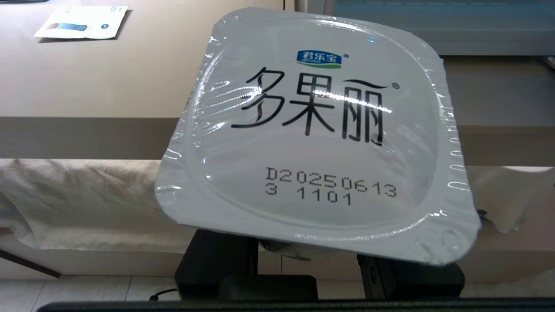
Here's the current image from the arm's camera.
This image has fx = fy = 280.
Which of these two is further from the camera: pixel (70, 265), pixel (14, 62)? Pixel (70, 265).
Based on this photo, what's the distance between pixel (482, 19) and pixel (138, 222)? About 0.840 metres.
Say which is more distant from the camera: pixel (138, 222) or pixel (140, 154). Pixel (138, 222).
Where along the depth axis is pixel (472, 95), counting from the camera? About 0.365 metres.
